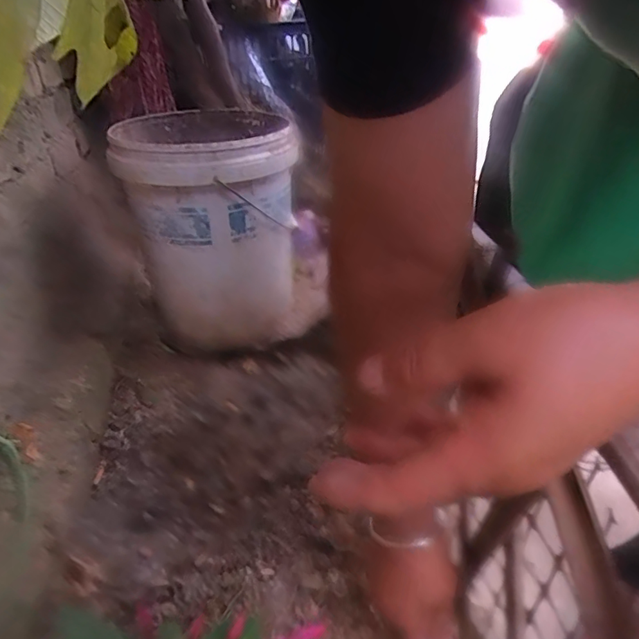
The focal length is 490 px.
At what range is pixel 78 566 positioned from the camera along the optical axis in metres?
0.584

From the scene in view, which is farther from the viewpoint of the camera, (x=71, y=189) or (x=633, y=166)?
(x=71, y=189)

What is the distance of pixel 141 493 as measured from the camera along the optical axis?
70.0 cm

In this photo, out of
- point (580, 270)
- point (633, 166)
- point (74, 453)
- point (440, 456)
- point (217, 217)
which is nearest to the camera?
point (440, 456)

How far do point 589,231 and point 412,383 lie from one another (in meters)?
0.438

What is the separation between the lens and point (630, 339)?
0.500 ft

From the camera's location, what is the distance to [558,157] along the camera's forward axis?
506mm

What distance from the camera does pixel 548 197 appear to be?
52.2cm

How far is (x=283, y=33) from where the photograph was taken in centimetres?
122.5

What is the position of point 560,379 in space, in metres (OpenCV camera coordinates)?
(0.077, 0.019, 0.155)

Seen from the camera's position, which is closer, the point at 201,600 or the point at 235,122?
the point at 201,600

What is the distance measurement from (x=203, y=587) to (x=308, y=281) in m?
0.714

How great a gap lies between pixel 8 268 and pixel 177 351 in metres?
0.334

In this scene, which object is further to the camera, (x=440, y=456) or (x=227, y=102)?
(x=227, y=102)

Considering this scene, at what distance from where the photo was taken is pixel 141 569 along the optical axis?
23.79 inches

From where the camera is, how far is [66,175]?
92.7 centimetres

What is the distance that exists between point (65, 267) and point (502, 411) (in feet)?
3.316

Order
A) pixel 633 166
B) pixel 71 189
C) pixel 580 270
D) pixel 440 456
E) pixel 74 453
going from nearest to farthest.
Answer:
1. pixel 440 456
2. pixel 633 166
3. pixel 580 270
4. pixel 74 453
5. pixel 71 189

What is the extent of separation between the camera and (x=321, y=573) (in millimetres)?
577

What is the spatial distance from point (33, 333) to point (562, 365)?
865 millimetres

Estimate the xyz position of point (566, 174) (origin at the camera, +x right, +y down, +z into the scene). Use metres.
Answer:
(0.258, -0.152, 0.509)

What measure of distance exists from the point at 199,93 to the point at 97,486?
0.778 meters

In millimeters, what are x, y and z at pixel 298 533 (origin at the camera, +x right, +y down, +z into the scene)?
(-27, 277, 627)
